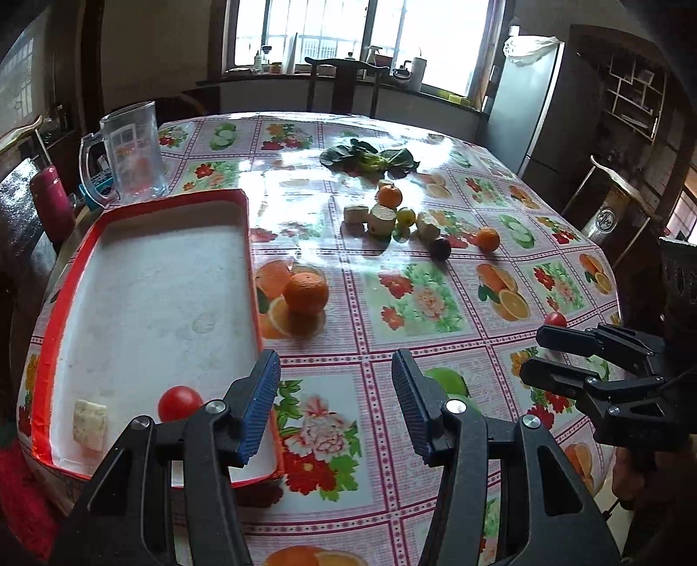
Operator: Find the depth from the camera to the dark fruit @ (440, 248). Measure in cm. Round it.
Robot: 29 cm
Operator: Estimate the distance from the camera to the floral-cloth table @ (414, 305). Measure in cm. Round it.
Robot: 25 cm
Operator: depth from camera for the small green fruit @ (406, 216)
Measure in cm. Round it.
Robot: 32 cm
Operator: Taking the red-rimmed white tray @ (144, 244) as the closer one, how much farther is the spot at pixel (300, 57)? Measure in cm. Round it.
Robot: 93 cm
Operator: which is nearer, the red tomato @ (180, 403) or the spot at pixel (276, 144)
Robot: the red tomato @ (180, 403)
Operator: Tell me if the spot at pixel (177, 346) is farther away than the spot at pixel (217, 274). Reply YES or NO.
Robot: NO
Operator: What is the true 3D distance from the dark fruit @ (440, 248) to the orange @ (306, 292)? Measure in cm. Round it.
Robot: 17 cm
